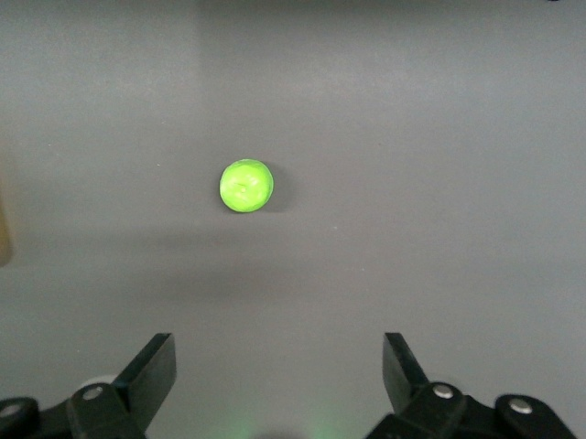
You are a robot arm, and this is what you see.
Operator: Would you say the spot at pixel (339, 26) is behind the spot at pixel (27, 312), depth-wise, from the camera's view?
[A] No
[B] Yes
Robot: A
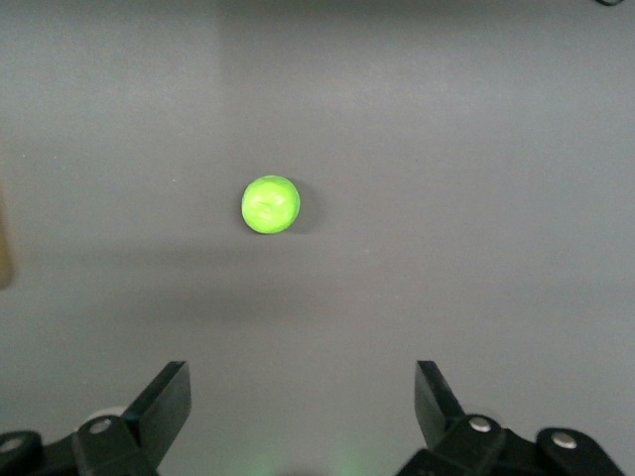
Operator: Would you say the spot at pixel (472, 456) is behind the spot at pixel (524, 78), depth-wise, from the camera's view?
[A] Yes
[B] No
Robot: B
